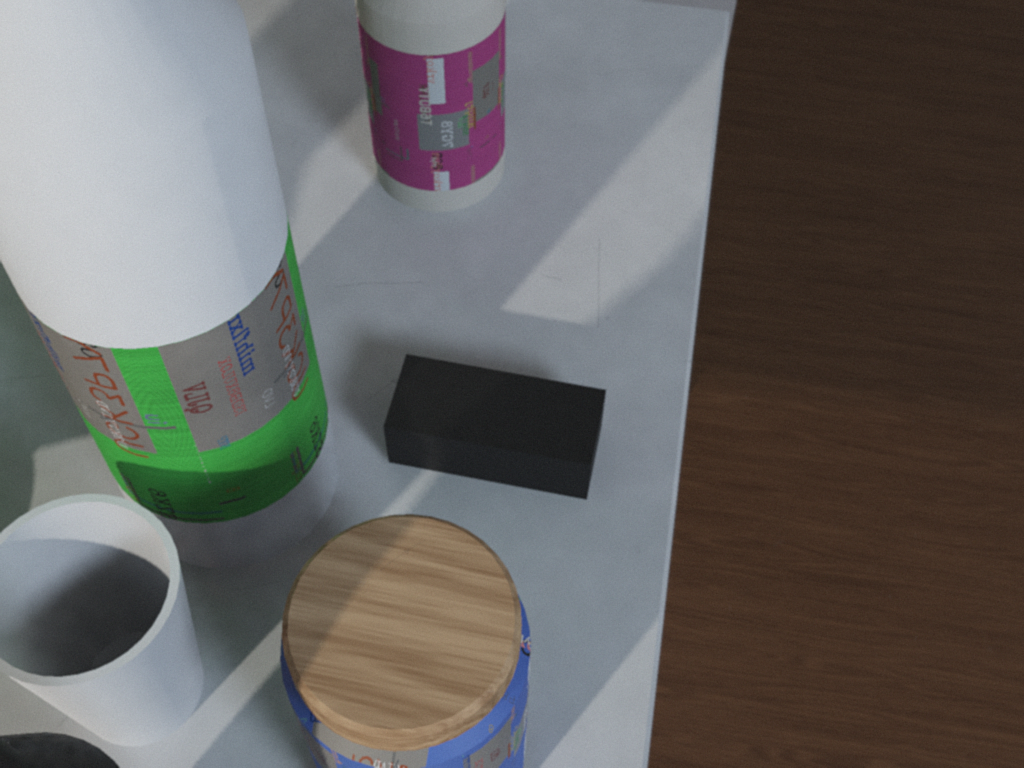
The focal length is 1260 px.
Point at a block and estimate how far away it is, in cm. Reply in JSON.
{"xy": [495, 426], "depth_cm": 51.4}
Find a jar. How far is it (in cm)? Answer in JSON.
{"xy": [407, 649], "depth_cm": 36.2}
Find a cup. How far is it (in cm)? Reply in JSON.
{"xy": [96, 612], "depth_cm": 47.1}
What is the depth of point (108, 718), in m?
0.43
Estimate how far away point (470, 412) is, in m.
0.52
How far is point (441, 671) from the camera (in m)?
0.36
